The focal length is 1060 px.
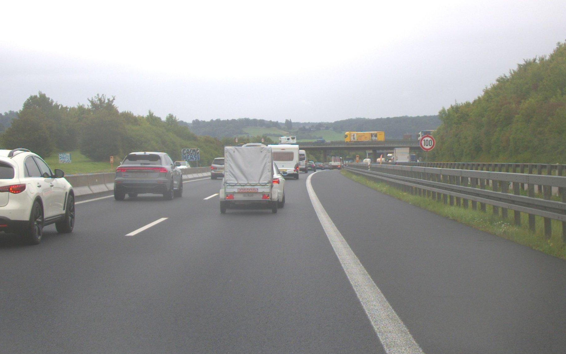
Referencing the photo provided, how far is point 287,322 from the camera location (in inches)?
389

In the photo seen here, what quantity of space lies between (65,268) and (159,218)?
441 inches

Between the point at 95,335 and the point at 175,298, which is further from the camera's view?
the point at 175,298

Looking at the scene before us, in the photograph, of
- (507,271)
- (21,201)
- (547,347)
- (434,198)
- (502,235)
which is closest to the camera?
(547,347)

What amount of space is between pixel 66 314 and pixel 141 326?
1244mm

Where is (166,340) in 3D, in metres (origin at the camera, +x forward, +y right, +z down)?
(8.85, -0.97, 1.35)

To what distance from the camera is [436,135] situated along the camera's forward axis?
165 ft

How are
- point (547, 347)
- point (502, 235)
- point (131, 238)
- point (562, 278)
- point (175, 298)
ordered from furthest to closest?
point (502, 235), point (131, 238), point (562, 278), point (175, 298), point (547, 347)

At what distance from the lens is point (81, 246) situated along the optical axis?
17.8 meters

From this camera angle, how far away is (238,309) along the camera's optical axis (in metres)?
10.7

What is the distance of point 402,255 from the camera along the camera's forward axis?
16371 mm

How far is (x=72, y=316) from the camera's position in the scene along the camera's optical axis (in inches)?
401

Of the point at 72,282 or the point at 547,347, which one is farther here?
the point at 72,282

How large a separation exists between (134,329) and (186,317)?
0.69 m

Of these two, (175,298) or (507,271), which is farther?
(507,271)

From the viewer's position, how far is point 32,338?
8.88m

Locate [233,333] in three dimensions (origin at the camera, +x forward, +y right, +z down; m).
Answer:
(9.18, -0.43, 1.34)

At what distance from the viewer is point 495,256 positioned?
53.5 feet

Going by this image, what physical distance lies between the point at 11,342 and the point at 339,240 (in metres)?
11.2

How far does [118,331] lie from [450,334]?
2.89 metres

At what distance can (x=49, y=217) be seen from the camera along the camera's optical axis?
60.8ft

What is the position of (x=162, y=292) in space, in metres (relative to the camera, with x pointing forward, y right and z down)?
(12.02, -1.37, 1.29)

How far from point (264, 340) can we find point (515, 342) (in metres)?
2.09
